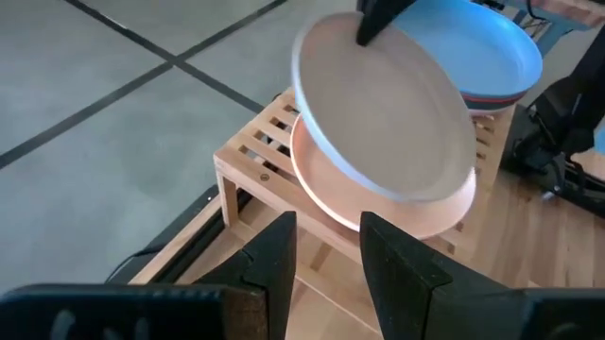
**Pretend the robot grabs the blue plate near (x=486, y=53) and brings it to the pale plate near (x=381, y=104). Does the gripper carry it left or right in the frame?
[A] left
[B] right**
[A] left

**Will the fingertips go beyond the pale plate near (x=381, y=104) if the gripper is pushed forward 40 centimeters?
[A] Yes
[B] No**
[A] Yes

